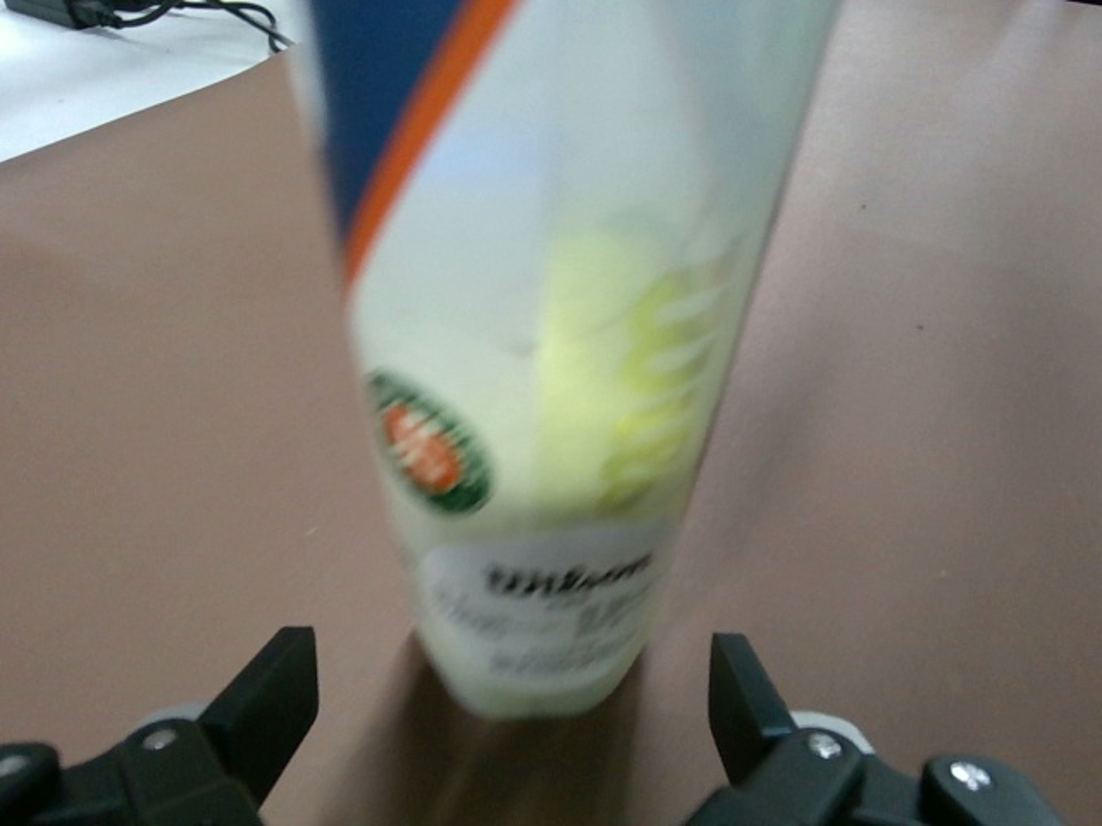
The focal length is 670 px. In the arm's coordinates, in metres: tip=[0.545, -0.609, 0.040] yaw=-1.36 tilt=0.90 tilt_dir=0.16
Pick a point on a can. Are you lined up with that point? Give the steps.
Can: at (551, 345)
Where the gripper would land if lowered vertically: (514, 672)
Offset right in the picture ≈ 0.005 m
Offset up in the picture ≈ 0.000 m
Picture right, in the arm's axes = (cos(yaw), sin(yaw)) = (cos(-1.36), sin(-1.36)) = (0.209, -0.978)
Picture up, in the arm's axes = (-sin(yaw), cos(yaw)) = (0.978, 0.209)
Move = offset right × picture right + offset up × picture up = 0.005 × (0.209, -0.978) + 0.000 × (0.978, 0.209) = (0.001, -0.005) m
Target = tip + move = (0.545, -0.609) + (0.001, -0.005) = (0.546, -0.614) m
Length of the move = √(0.001² + (-0.005)²) = 0.005 m
Lined up (within 0.02 m)? 0.005 < 0.02, so yes
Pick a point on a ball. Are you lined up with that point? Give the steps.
Ball: at (631, 369)
Where the gripper would land if lowered vertically: (514, 672)
Offset right in the picture ≈ 0.018 m
Offset up in the picture ≈ 0.002 m
Picture right, in the arm's axes = (cos(yaw), sin(yaw)) = (cos(-1.36), sin(-1.36)) = (0.209, -0.978)
Picture up, in the arm's axes = (-sin(yaw), cos(yaw)) = (0.978, 0.209)
Move = offset right × picture right + offset up × picture up = 0.018 × (0.209, -0.978) + 0.002 × (0.978, 0.209) = (0.006, -0.017) m
Target = tip + move = (0.545, -0.609) + (0.006, -0.017) = (0.551, -0.626) m
Length of the move = √(0.006² + (-0.017)²) = 0.018 m
Lined up (within 0.02 m)? 0.018 < 0.02, so yes
